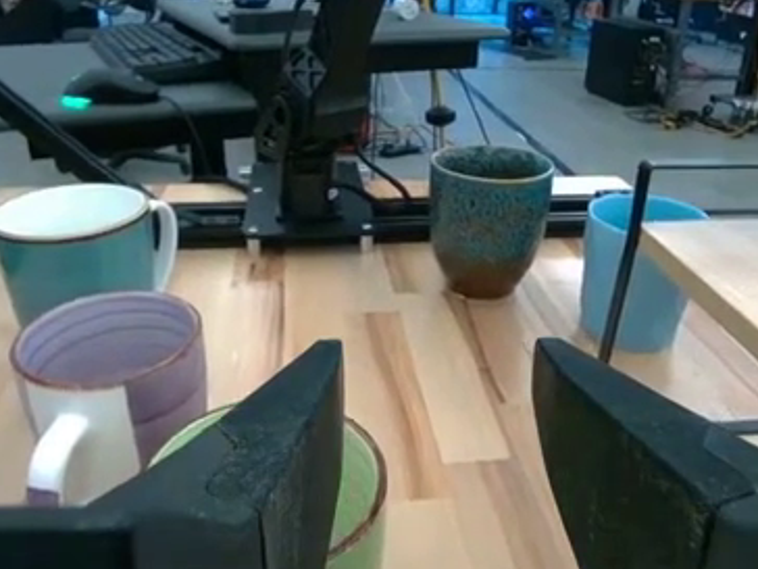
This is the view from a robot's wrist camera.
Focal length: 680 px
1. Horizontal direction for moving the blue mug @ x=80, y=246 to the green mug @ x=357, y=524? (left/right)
right
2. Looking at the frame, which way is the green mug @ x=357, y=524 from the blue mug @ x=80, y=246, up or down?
down
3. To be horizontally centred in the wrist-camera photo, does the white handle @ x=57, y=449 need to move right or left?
right
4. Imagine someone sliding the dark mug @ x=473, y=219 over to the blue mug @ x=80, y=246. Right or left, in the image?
left
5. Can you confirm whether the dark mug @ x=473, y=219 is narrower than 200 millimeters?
yep
